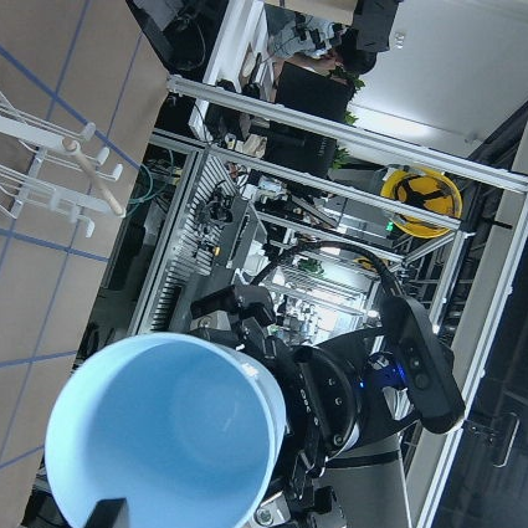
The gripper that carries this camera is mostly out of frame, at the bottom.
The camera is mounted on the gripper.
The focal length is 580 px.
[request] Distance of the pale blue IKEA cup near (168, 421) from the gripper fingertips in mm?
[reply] around 123 millimeters
